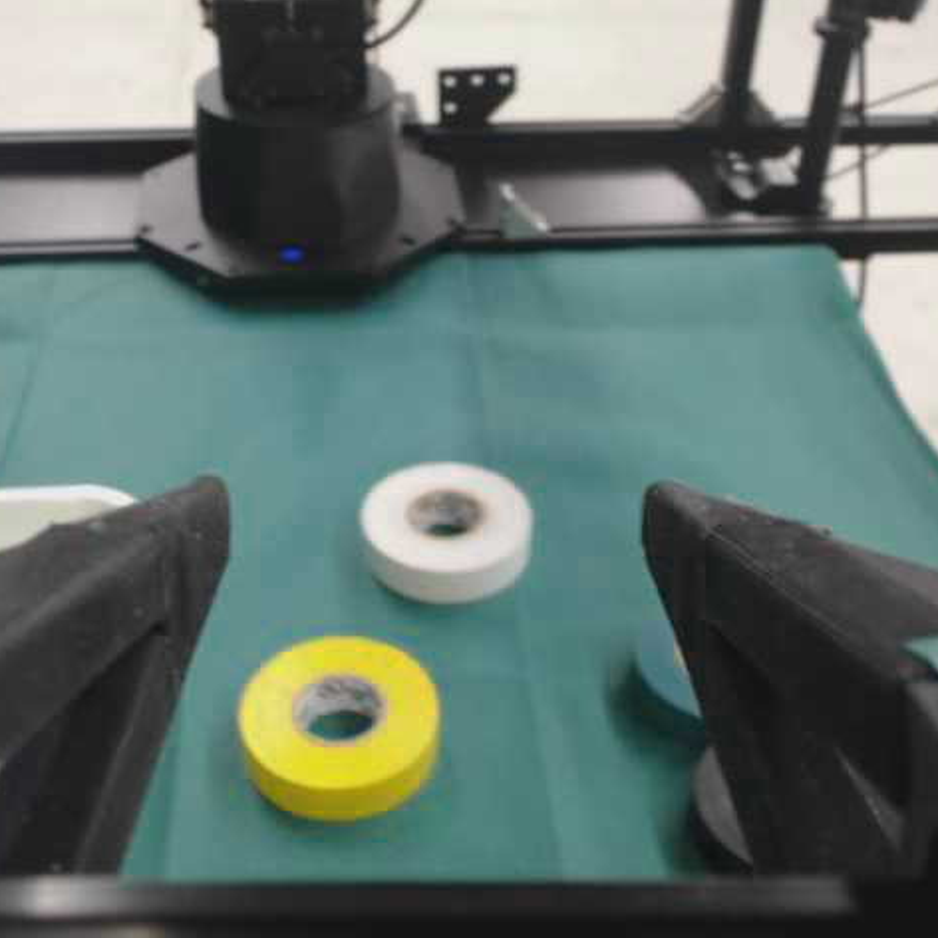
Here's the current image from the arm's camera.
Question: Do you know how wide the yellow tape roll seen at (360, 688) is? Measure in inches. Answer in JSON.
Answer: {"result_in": 2.9}

